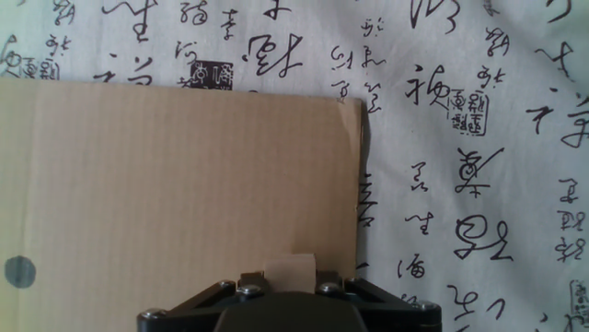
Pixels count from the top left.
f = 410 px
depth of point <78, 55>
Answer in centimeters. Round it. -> 30cm
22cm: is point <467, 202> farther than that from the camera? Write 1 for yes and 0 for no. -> 1
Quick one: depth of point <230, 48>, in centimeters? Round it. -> 30cm
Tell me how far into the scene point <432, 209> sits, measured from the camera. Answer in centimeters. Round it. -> 29cm
